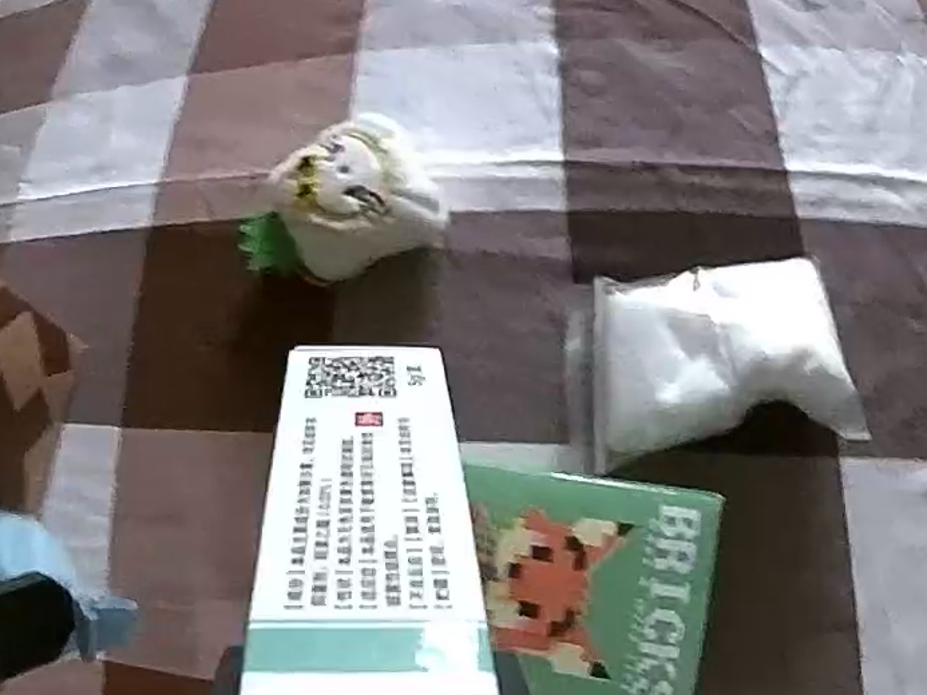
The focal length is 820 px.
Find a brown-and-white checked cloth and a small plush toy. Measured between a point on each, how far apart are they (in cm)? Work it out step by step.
Brown-and-white checked cloth: at (665, 20), depth ≈ 34.2 cm
Small plush toy: at (353, 195), depth ≈ 32.1 cm
Difference in the image plane ≈ 18.6 cm
Depth difference = 34.2 − 32.1 = 2.1 cm
Straight-line distance = √(difference in the image plane² + depth difference²) = √(18.6² + 2.1²) = 18.7 cm
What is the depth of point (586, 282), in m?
0.32
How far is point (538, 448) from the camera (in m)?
0.30
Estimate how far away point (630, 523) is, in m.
0.25
